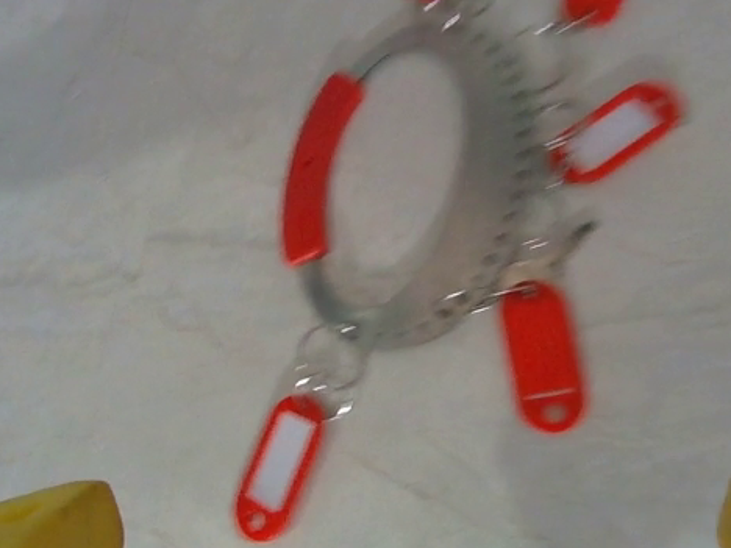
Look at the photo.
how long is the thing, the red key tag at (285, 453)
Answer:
Probably 4.9cm.
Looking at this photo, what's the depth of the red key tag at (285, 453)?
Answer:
Roughly 20.6cm.
